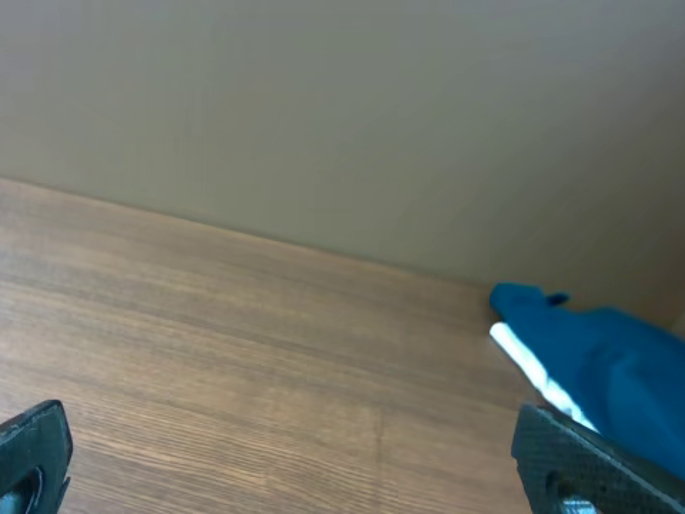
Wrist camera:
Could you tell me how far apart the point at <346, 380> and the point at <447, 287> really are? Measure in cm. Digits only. 26.8
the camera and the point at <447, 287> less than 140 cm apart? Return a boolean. True
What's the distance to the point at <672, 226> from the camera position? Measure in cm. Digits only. 61.5
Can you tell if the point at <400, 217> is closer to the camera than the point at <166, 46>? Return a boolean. False
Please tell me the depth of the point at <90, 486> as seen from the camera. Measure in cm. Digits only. 25.9
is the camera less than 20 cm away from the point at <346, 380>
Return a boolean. False
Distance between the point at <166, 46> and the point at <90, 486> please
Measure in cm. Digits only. 46.6
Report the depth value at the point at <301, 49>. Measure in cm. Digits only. 52.2
